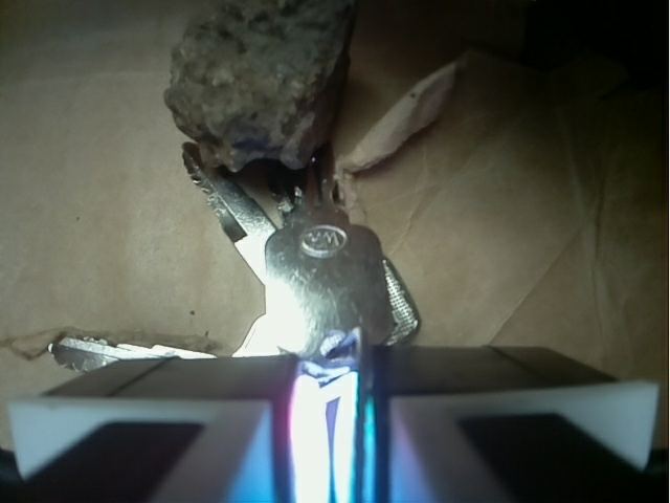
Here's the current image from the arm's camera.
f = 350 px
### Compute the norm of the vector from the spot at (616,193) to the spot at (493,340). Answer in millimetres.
I'd say 44 mm.

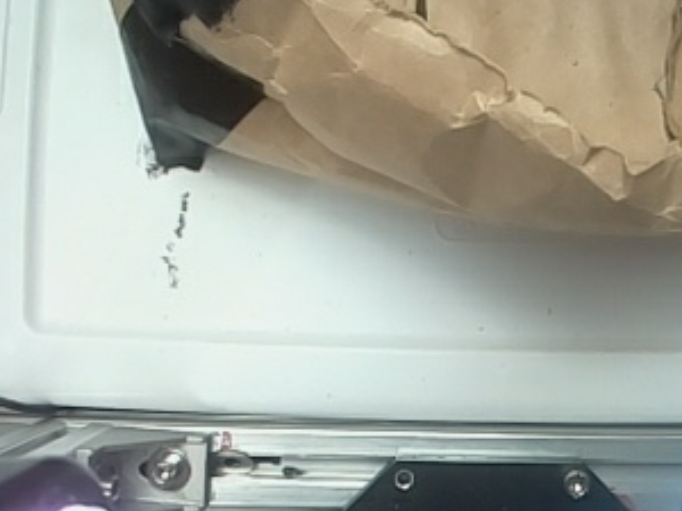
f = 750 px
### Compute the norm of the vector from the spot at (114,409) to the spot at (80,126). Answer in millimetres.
I'd say 110 mm.

